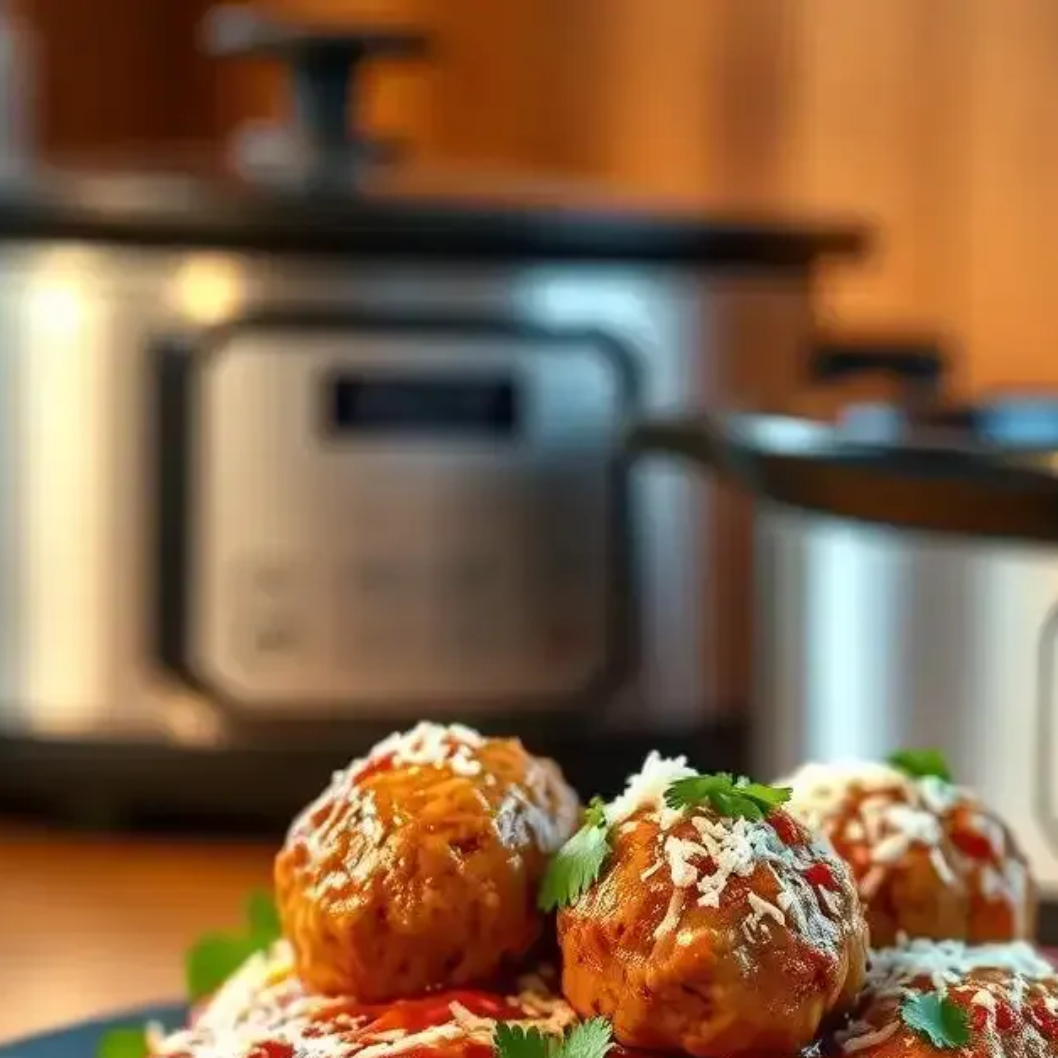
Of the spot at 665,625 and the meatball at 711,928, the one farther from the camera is the spot at 665,625.
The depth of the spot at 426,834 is 0.856 metres.
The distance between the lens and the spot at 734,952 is 0.820 metres.
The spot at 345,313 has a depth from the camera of 1.387 metres.
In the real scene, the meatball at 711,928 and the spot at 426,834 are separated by 0.065 metres, point to point.
